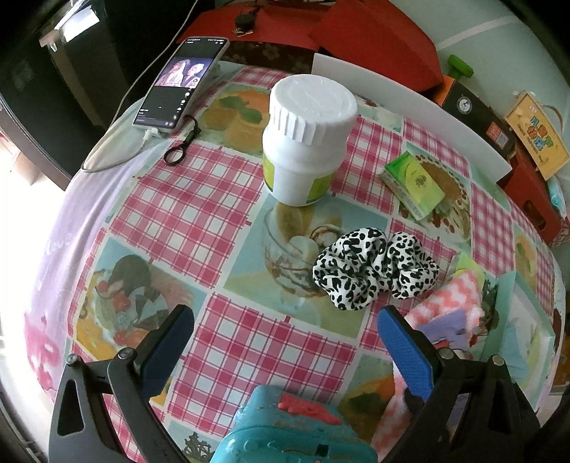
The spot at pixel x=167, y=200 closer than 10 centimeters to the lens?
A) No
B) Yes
A

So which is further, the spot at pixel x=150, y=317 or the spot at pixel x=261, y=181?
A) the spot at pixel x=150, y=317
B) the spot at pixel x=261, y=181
B

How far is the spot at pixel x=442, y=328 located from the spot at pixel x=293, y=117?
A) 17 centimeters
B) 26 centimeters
A

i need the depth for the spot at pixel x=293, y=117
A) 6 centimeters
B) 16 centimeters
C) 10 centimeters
C

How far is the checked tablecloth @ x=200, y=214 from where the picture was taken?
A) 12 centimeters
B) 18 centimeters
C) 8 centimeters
B

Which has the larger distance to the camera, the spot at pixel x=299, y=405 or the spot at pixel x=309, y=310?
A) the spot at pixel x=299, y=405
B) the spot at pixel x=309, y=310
B

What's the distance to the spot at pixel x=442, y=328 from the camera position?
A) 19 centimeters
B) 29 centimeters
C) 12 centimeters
C

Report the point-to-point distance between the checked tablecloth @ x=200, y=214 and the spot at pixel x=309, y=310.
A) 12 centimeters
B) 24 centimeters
A

